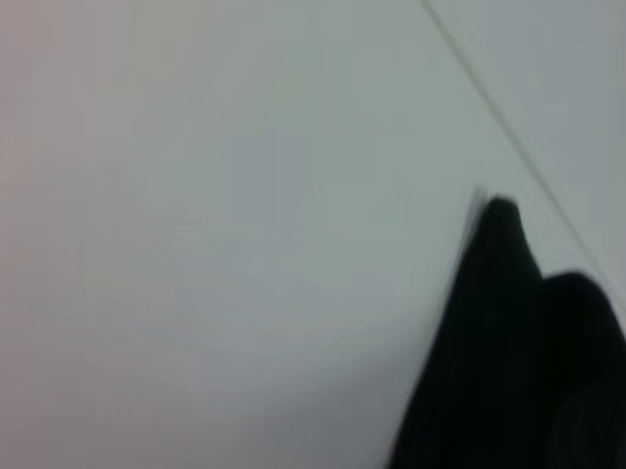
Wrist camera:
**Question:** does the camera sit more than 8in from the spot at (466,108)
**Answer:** Yes

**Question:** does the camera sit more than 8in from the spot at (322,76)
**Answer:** Yes

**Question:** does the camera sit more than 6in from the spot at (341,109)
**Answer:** Yes

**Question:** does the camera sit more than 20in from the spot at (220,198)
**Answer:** No

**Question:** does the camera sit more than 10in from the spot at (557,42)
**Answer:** Yes

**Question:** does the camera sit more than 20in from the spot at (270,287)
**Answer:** No

